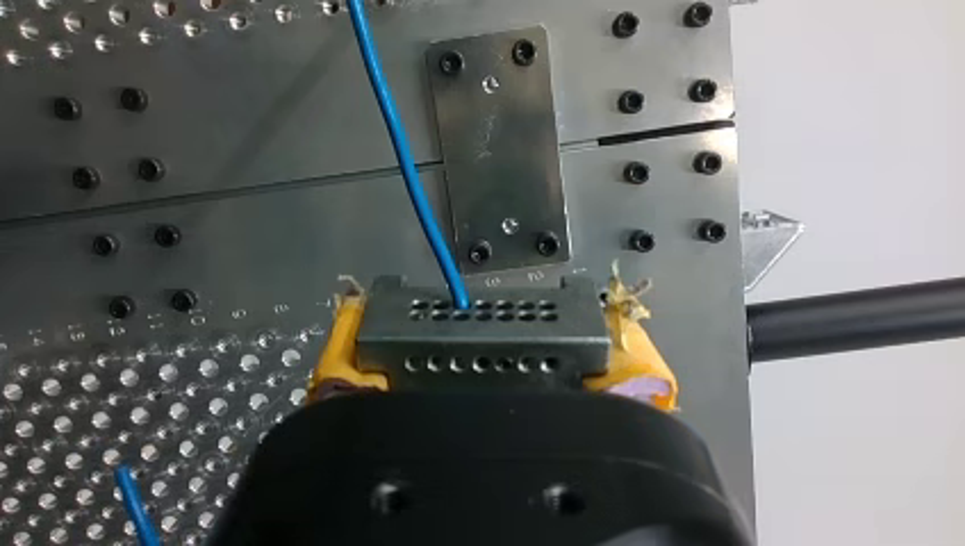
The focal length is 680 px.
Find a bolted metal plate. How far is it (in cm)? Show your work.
Pixel: (490, 96)
Edge pixels: (486, 35), (519, 267)
Apparent size = sqrt((519 - 486)^2 + (267 - 35)^2) = 234 px
Physical size: about 9.9 cm
Depth = focal length * physical size / apparent size = 680 * 9.9 / 234 = 28.8 cm
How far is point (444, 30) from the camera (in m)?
0.29
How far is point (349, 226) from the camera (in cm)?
31.1
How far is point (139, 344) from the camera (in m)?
0.33
